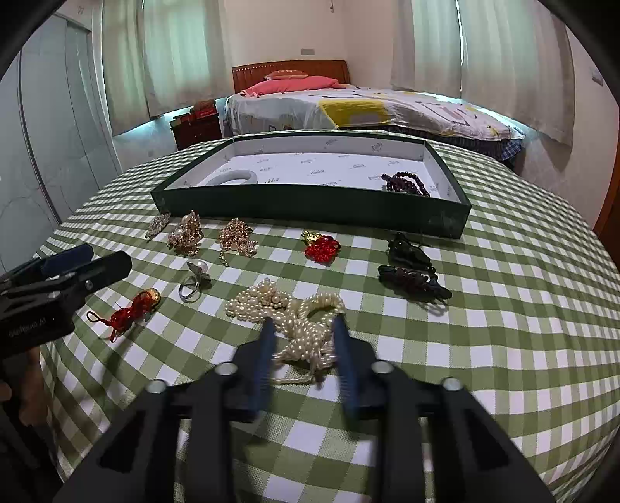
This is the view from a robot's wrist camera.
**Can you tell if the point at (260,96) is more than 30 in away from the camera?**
yes

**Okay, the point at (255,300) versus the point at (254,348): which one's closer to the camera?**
point at (254,348)

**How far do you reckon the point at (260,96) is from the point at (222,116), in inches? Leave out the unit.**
26.6

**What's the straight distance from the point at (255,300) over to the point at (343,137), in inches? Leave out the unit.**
11.8

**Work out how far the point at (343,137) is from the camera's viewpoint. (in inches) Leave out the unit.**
12.8

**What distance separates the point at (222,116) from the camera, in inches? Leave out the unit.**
80.3

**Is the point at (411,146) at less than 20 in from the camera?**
yes

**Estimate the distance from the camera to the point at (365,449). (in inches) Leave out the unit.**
3.0

